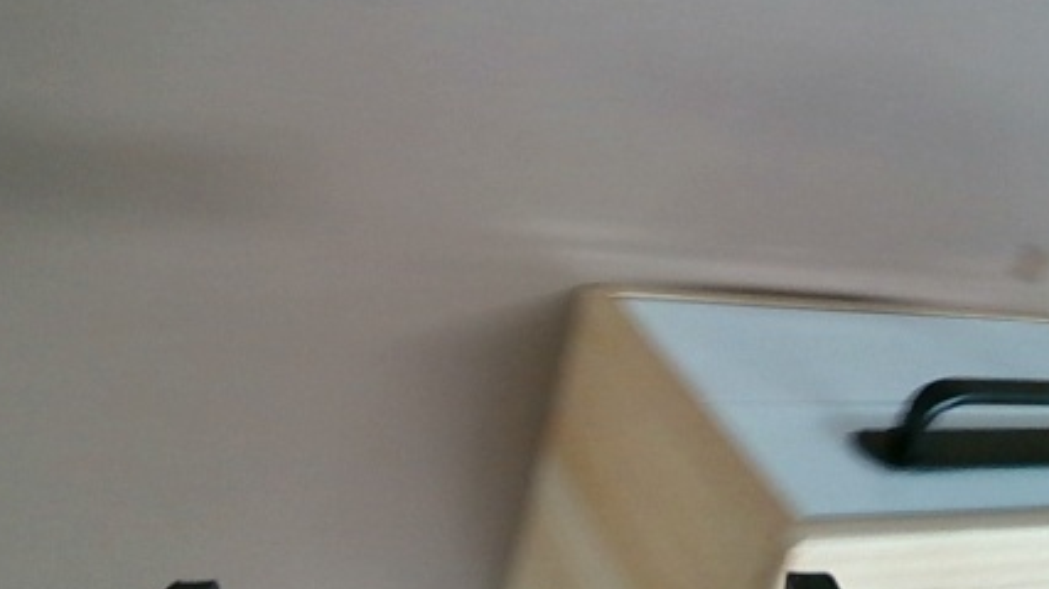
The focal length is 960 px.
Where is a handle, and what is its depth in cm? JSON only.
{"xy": [907, 445], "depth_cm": 39.0}
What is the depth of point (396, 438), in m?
0.50
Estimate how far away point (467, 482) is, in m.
0.53
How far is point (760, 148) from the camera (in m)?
0.50
